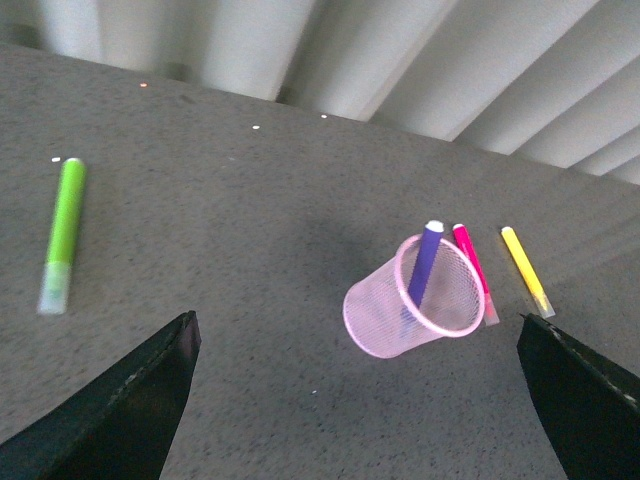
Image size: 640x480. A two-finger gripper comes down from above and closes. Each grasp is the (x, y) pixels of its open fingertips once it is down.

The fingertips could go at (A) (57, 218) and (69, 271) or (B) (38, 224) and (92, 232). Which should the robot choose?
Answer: B

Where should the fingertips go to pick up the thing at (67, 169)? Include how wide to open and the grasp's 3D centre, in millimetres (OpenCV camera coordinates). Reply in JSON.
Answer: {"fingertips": [[37, 225], [93, 230]], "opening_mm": 37, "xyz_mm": [-198, -14, 308]}

